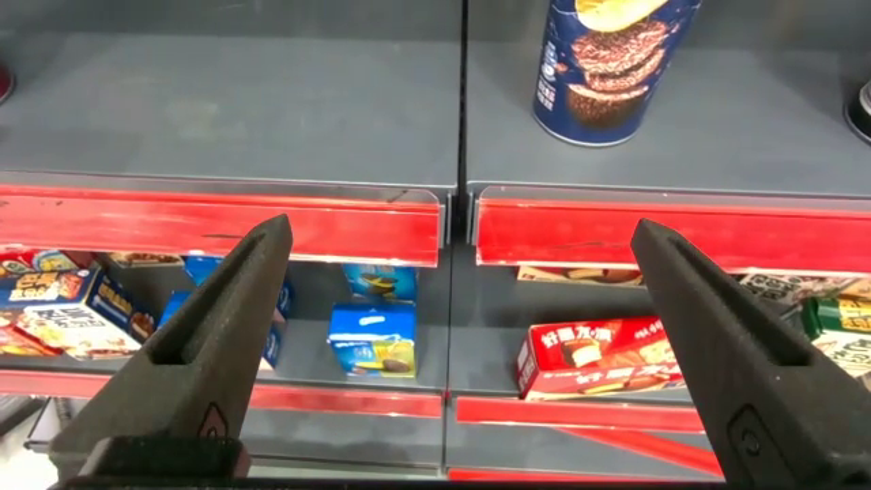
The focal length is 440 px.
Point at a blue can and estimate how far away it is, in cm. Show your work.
Pixel: (607, 68)
Opposite edges: (540, 57), (661, 76)
Apparent size = √((661 - 540)² + (76 - 57)²) = 122 px
Physical size ≈ 6.4 cm
Distance = focal length × physical size / apparent size = 440 × 6.4 / 122 = 23.1 cm
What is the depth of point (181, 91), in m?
0.302
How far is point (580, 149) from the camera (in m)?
0.266
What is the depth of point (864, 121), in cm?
26.2
